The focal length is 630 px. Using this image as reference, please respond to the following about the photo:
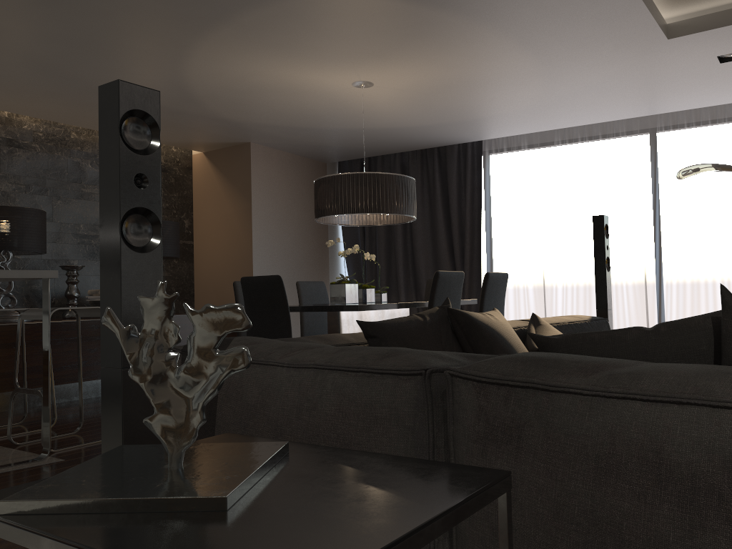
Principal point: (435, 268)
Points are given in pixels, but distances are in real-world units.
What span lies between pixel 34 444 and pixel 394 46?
3338 millimetres

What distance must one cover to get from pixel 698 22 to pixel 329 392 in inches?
155

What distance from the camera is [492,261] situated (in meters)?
7.40

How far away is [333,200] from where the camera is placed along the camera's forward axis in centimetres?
463

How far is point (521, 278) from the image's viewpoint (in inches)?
284

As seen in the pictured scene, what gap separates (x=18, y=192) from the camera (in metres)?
5.67

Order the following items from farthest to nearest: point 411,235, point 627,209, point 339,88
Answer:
point 411,235 → point 627,209 → point 339,88

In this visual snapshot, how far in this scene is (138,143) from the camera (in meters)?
1.32

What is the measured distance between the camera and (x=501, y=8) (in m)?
3.74

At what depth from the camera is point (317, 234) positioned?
770 cm

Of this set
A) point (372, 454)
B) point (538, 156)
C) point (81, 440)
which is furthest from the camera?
point (538, 156)

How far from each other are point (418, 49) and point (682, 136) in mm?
3390

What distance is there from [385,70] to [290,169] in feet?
9.60

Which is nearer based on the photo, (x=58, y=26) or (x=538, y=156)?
(x=58, y=26)

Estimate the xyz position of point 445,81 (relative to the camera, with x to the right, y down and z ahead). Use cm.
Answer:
(9, -148, 499)

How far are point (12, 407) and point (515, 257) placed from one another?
5038 mm

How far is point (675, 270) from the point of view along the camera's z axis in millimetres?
6505

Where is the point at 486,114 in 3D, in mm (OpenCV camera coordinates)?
(487, -1459, 5949)

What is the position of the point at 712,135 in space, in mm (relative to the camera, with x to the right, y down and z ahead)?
(2815, -1348, 6383)

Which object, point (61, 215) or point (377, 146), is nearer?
point (61, 215)

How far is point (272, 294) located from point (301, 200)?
366cm

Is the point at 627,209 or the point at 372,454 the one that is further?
the point at 627,209

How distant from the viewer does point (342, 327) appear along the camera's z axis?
179 inches
